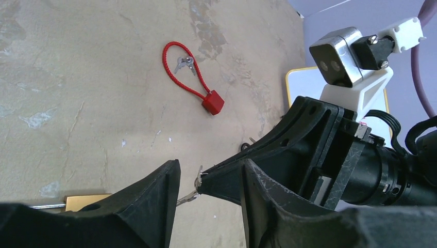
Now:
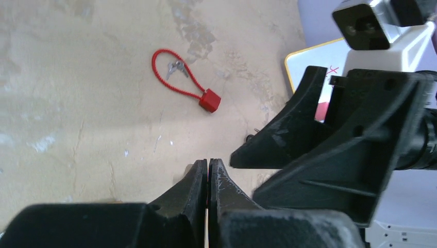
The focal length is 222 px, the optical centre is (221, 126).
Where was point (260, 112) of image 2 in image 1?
[257, 122]
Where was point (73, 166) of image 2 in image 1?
[66, 148]
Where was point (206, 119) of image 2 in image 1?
[207, 121]
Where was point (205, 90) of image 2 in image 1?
[210, 91]
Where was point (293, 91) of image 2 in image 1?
[289, 106]
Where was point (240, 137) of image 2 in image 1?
[236, 144]
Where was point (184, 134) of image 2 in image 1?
[183, 132]
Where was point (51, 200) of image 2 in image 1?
[36, 183]
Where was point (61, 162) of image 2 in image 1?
[53, 142]
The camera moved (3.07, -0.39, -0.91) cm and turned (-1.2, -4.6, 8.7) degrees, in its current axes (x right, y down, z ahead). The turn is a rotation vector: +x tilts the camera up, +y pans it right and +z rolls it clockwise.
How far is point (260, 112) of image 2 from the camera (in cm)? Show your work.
In image 1: (257, 122)
Lens distortion: small
Without the rotation = (257, 122) rotated by (1.2, 4.6, -8.7) degrees = (274, 110)
Shift in x = 274 − 260 = 14 px
Pixels from centre = 274 − 221 = 53 px
Depth = (focal length × move right − pixels from centre × move ahead) / shift = (222 × 3.07 − 53 × (-0.91)) / 14 = (681.54 − (-48.23)) / 14 = 729.77 / 14 = 52.1 cm
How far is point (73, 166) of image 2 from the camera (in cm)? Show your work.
In image 1: (66, 148)
Lens distortion: small
Without the rotation = (66, 148) rotated by (1.2, 4.6, -8.7) degrees = (96, 163)
Shift in x = 96 − 73 = 23 px
Pixels from centre = 96 − 221 = -125 px
Depth = (focal length × move right − pixels from centre × move ahead) / shift = (222 × 3.07 − (-125) × (-0.91)) / 23 = (681.54 − 113.75) / 23 = 567.79 / 23 = 24.7 cm
